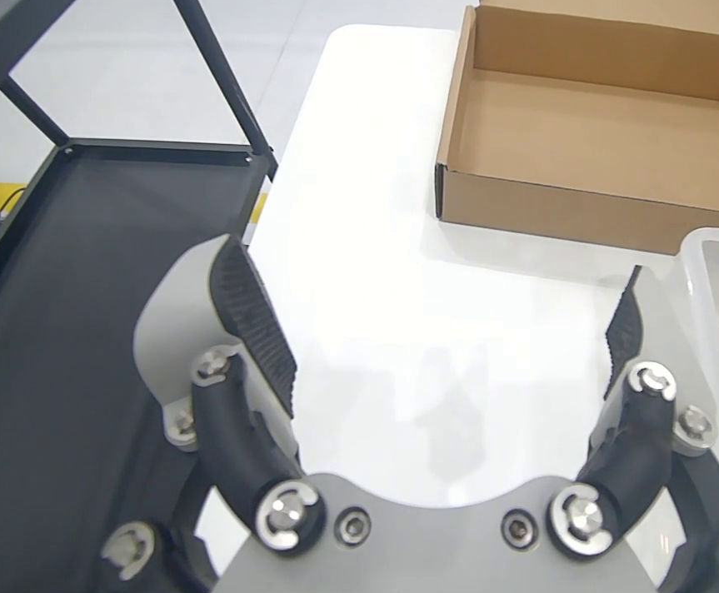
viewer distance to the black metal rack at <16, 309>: 579 mm.
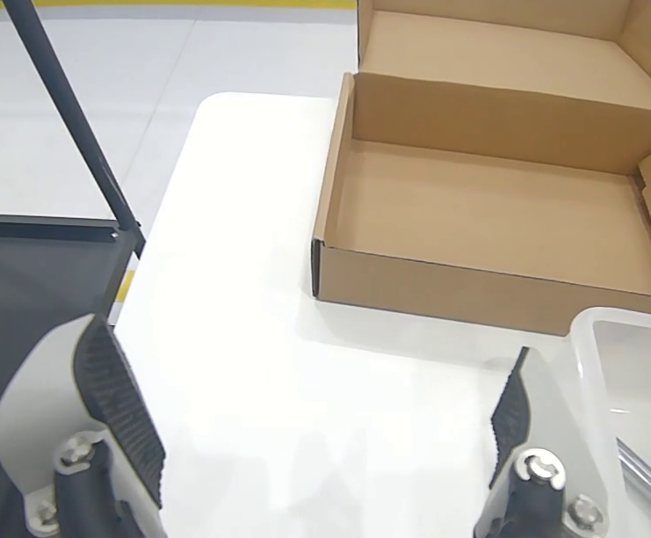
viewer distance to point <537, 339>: 325 mm.
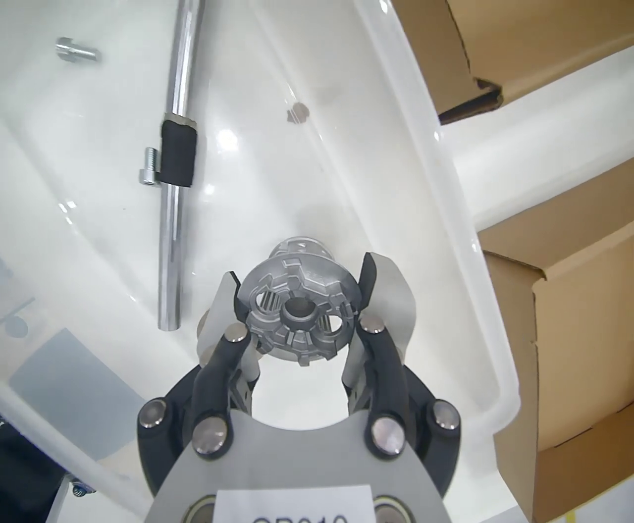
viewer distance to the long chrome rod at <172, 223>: 155 mm.
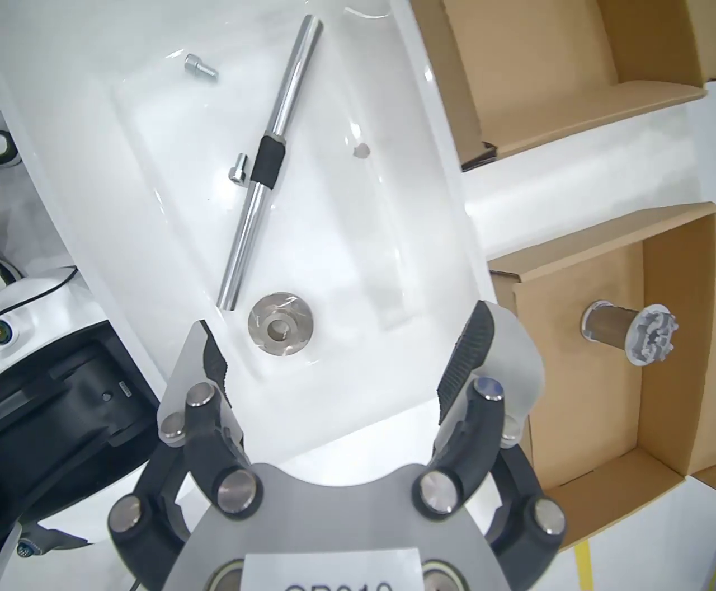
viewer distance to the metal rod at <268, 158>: 195 mm.
